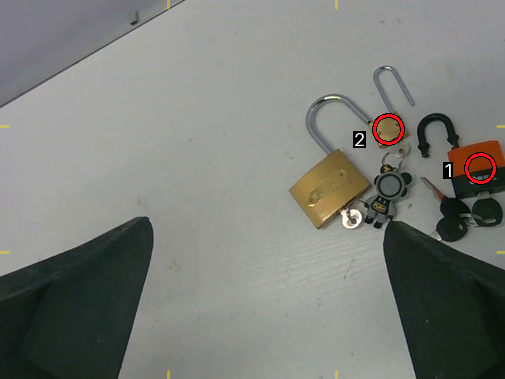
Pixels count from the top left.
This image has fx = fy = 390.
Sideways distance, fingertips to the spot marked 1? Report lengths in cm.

Maybe 18 cm to the right.

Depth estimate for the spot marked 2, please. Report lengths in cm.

37 cm or so.

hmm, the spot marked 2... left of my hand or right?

It's right for the spot marked 2.

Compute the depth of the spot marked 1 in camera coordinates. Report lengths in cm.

The depth is 32 cm.

